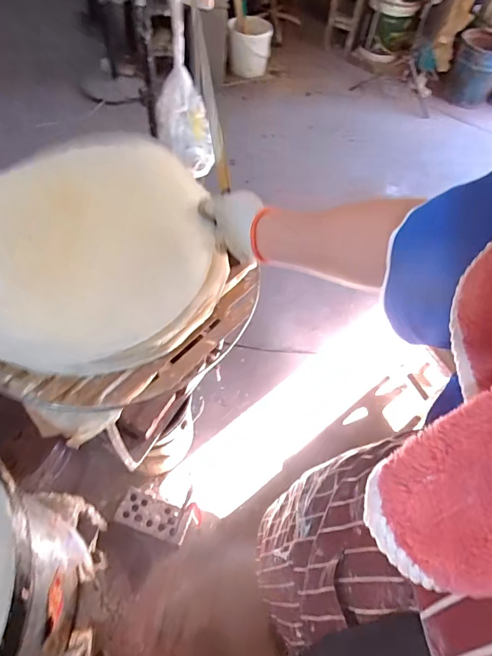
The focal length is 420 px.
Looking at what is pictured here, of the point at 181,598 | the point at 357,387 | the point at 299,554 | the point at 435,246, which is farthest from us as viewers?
the point at 357,387

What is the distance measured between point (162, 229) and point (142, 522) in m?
0.876

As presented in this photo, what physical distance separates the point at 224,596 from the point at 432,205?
119.3 cm

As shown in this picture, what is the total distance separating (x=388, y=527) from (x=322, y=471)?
1.354 feet

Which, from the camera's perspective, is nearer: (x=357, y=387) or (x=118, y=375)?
(x=118, y=375)

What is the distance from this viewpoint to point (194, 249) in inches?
23.96

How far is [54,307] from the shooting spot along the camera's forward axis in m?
0.553

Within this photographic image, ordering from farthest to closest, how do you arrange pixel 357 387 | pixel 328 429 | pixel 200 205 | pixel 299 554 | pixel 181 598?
pixel 357 387
pixel 328 429
pixel 181 598
pixel 200 205
pixel 299 554

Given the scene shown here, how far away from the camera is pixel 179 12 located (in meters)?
0.745

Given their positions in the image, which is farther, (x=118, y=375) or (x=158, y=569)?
(x=158, y=569)

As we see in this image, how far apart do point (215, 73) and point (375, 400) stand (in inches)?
85.86

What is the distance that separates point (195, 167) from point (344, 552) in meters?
0.804

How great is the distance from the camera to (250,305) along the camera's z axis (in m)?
0.650

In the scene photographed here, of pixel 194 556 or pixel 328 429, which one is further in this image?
pixel 328 429

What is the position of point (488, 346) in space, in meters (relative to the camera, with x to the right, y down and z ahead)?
(0.111, 0.008, 0.194)

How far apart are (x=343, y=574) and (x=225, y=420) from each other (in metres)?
1.055

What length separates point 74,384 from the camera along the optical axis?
1.847ft

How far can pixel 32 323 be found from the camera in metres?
0.533

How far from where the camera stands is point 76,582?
66.4 cm

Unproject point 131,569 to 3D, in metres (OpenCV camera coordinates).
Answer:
(-0.311, 0.651, 1.172)

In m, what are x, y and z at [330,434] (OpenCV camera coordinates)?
(0.287, 0.361, 1.463)

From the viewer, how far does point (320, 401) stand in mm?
1602

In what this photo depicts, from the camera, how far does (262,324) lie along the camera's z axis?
1564mm
